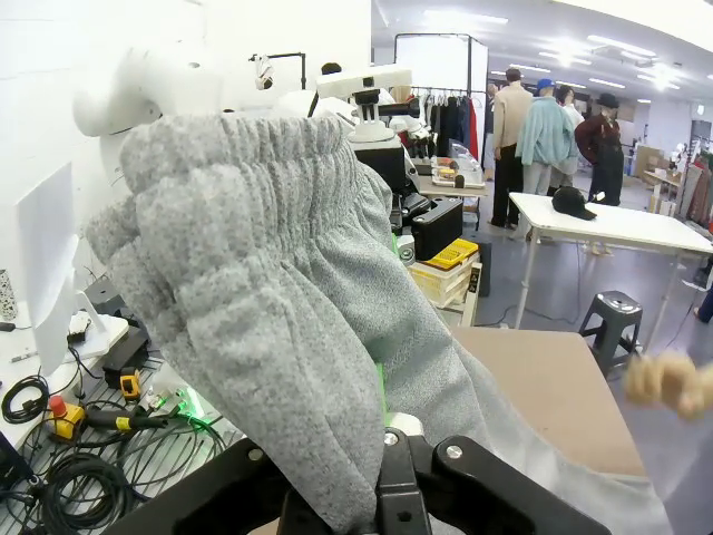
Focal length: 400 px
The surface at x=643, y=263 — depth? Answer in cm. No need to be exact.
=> 358 cm.
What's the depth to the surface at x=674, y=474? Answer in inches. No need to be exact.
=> 51 in.
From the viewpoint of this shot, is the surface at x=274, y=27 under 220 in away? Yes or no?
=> Yes.
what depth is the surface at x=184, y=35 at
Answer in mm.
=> 3178 mm.
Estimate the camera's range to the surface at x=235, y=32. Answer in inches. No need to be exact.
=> 137 in.
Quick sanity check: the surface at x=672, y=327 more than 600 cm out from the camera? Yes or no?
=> No.
